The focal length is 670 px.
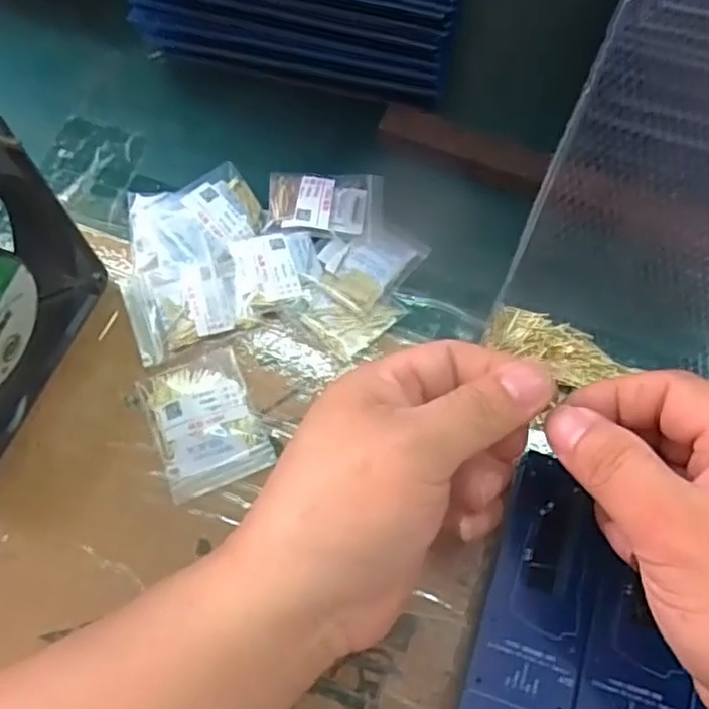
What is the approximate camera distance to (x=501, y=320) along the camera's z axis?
1.028 feet

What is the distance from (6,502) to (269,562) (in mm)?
147

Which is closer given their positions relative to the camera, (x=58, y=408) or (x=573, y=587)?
(x=573, y=587)

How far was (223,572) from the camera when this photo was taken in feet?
0.697

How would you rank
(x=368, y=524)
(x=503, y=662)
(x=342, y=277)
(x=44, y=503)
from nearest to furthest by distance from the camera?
1. (x=368, y=524)
2. (x=503, y=662)
3. (x=44, y=503)
4. (x=342, y=277)

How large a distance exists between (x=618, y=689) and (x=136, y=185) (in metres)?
0.318

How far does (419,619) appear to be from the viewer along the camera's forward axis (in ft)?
0.906

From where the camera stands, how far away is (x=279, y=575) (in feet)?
0.677

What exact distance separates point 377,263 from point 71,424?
0.161m

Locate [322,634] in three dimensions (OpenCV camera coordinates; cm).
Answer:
(-1.0, 9.0, 21.4)

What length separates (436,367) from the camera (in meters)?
0.253

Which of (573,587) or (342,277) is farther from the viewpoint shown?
(342,277)

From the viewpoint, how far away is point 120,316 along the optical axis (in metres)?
0.316

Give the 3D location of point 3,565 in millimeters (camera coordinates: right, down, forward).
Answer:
(-146, 88, 277)

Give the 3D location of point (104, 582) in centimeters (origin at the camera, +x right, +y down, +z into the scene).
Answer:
(-10.4, 9.5, 27.8)

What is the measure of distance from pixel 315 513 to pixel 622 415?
113 millimetres

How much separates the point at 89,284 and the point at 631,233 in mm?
251

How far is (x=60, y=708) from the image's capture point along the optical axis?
203 millimetres

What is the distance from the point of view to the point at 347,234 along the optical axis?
333mm

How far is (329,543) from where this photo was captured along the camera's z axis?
0.204m

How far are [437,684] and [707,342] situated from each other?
191 millimetres

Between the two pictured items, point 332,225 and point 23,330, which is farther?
point 332,225

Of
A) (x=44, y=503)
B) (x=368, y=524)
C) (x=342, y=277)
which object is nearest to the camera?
(x=368, y=524)
